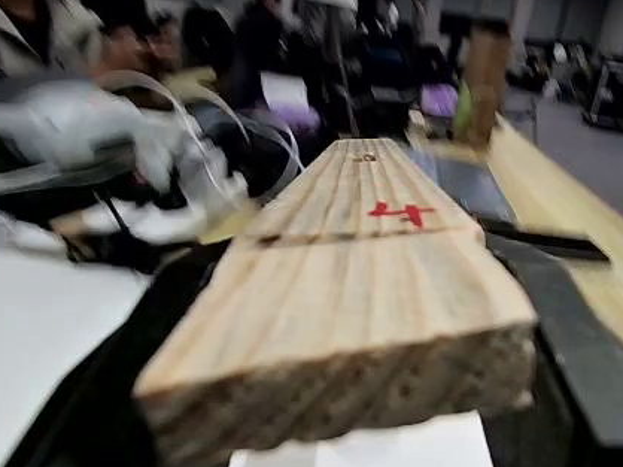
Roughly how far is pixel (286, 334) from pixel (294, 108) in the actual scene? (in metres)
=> approximately 1.000 m
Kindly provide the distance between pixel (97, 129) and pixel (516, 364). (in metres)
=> approximately 0.624 m
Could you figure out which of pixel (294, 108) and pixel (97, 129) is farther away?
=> pixel (294, 108)
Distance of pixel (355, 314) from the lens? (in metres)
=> approximately 0.067 m
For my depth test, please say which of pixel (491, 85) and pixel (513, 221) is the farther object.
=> pixel (491, 85)
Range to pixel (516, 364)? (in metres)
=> approximately 0.061 m
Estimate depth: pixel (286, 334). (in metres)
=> approximately 0.065 m
